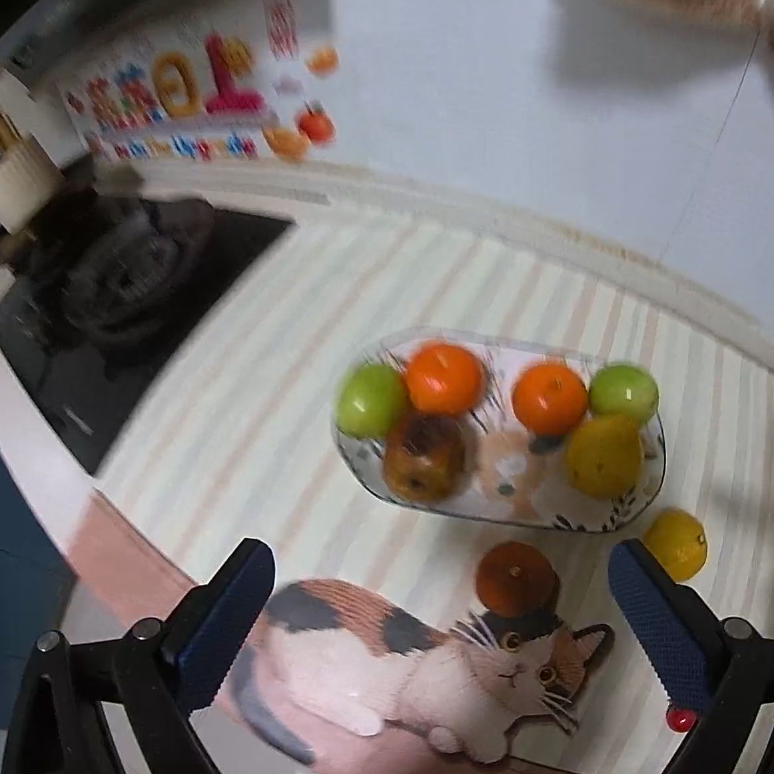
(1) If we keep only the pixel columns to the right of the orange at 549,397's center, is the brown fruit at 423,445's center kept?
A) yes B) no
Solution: B) no
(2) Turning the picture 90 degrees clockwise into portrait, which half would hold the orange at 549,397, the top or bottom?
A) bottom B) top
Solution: A) bottom
